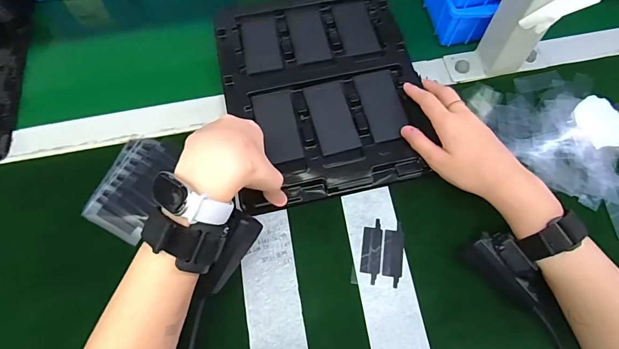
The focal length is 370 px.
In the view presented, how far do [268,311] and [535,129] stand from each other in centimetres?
35.5

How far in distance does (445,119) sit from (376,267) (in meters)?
0.161

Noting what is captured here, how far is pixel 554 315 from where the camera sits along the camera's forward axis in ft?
1.081

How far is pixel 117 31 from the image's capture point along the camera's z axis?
1.958 ft

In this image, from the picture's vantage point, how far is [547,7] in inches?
13.58

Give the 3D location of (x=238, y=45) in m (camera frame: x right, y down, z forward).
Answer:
(-0.086, -0.157, 0.454)

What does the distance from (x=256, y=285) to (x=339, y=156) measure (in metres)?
0.154

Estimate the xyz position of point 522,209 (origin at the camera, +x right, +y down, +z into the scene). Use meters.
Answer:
(0.184, 0.030, 0.318)

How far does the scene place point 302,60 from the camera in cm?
44.7

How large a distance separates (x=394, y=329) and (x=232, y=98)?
298 millimetres

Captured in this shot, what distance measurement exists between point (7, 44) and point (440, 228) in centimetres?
59.3

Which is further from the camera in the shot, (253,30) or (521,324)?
(253,30)

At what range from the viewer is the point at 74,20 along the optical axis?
1.878ft

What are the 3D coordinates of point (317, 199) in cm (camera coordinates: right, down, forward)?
(0.9, 2.6, 39.1)

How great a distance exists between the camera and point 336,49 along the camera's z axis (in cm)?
45.0

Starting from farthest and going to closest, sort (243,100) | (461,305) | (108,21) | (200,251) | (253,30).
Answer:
1. (108,21)
2. (253,30)
3. (243,100)
4. (461,305)
5. (200,251)

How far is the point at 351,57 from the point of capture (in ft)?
1.448

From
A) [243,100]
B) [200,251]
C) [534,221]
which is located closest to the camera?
[200,251]

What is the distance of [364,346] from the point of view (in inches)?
13.24

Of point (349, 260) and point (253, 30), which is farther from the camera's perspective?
point (253, 30)

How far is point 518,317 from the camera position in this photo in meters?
0.336

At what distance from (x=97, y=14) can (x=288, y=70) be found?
0.344 m

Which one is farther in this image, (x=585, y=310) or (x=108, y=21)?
(x=108, y=21)
